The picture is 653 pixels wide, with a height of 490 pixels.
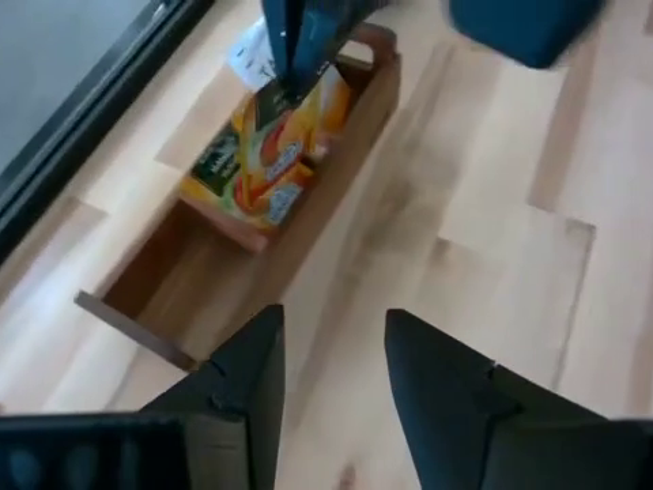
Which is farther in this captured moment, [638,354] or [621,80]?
[621,80]

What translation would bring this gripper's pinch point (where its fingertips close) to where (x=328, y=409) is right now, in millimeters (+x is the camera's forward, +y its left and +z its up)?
(134, 3, -71)

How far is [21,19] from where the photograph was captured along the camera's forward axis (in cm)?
192.3

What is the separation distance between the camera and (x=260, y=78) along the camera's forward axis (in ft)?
0.879

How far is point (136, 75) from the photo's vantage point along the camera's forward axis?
0.362 m

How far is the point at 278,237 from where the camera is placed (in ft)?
0.805

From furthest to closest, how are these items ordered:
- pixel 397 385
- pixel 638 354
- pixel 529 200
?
pixel 529 200, pixel 638 354, pixel 397 385

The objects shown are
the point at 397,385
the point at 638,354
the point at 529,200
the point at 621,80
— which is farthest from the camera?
the point at 621,80

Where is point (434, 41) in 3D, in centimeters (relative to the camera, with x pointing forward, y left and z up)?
(36.9, -8.9, 16.8)

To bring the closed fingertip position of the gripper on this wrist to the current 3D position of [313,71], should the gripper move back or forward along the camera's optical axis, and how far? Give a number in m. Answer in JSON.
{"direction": "forward", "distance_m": 0.082}

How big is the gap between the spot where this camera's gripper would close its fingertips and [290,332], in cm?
16.1

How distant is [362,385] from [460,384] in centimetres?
18.8

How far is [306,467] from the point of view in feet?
0.758

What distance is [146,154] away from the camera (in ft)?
1.108

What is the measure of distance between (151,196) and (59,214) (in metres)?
0.072

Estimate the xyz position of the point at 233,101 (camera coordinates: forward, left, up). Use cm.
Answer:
(35.6, 7.6, 11.7)

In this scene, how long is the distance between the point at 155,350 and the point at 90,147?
0.218 metres

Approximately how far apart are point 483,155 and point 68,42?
2095 millimetres

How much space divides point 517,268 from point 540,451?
0.240 m

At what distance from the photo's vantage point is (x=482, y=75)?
0.348 m

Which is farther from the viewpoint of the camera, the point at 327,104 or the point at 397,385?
the point at 327,104

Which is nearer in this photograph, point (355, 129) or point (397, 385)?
point (397, 385)

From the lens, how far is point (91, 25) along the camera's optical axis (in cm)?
185.4

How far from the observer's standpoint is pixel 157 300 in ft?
0.894

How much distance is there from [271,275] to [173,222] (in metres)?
0.070

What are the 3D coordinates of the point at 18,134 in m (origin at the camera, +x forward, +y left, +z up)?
(1.605, 1.178, 0.424)

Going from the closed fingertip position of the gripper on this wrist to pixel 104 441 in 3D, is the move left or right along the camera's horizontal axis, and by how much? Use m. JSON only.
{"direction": "left", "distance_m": 0.022}
